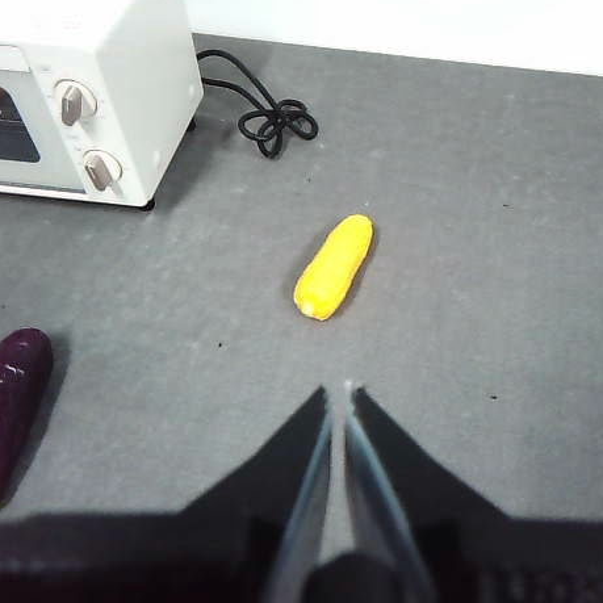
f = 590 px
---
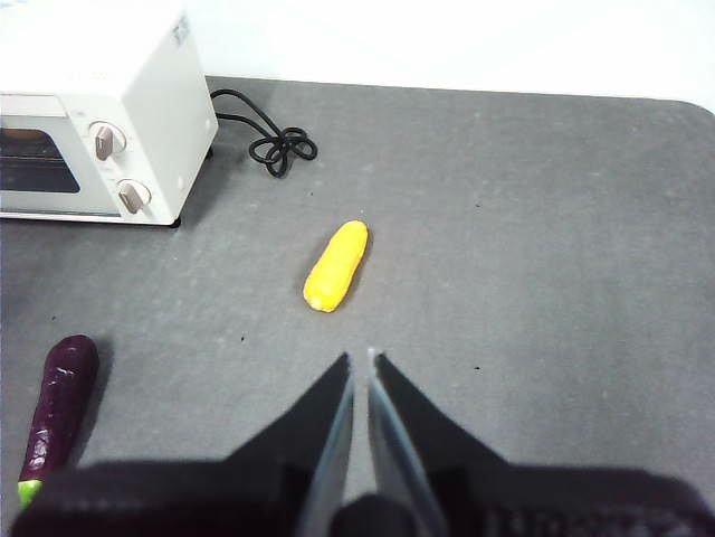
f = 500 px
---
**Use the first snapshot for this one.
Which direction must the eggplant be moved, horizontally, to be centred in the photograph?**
right

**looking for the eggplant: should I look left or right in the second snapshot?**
left

